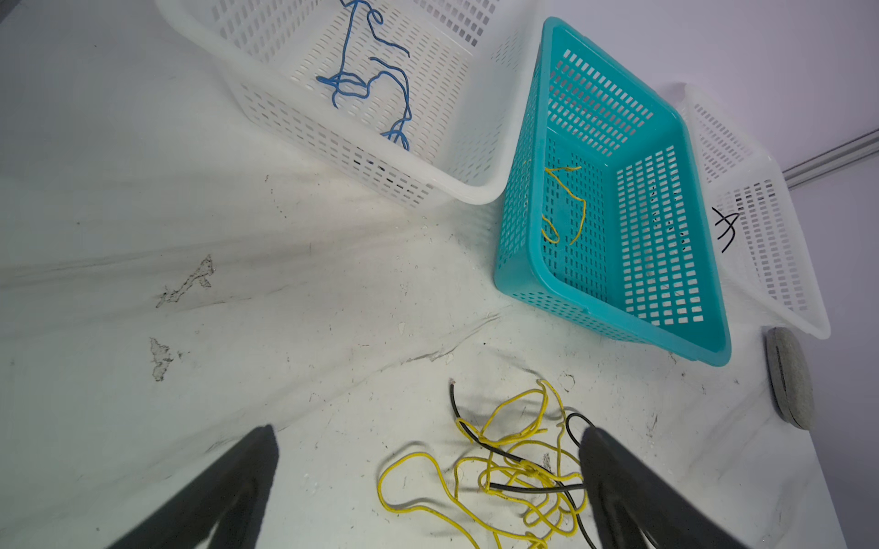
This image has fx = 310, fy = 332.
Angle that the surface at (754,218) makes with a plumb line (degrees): 9 deg
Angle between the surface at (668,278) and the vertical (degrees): 13 deg
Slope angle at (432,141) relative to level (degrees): 2 deg
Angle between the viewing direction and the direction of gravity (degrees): 32 deg
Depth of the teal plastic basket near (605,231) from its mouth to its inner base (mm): 103 millimetres
